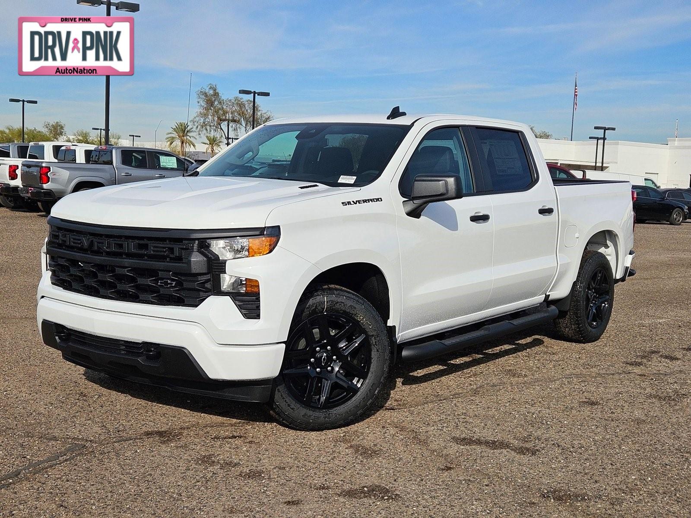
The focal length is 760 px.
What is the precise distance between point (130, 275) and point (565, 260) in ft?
12.6

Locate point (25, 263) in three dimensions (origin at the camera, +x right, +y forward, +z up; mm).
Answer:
(-4869, 11633, -62)

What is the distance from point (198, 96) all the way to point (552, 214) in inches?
2546

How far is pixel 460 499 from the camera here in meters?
3.64

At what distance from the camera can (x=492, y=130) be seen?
610 centimetres

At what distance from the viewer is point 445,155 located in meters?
5.52

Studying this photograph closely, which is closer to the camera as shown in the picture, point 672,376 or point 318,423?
point 318,423

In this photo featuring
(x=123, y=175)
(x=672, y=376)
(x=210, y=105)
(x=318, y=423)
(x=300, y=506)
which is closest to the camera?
(x=300, y=506)

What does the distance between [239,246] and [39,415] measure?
181 cm

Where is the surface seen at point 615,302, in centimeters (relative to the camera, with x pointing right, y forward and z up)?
(332, 940, -54)

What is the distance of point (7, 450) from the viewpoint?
4121 millimetres

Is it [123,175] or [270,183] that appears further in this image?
[123,175]

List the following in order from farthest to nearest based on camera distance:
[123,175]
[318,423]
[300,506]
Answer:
[123,175]
[318,423]
[300,506]

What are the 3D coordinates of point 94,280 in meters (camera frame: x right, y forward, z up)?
(-1.42, 4.32, -0.12)

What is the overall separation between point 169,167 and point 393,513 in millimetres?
17526

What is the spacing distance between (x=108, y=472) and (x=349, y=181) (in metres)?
2.28

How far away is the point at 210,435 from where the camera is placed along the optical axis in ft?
14.6

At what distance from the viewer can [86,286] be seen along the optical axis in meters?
4.41

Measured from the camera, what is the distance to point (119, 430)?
4469 mm

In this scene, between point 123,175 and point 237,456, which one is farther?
point 123,175

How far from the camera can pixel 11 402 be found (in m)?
4.95

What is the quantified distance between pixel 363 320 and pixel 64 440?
1819mm

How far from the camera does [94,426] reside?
4.52 meters
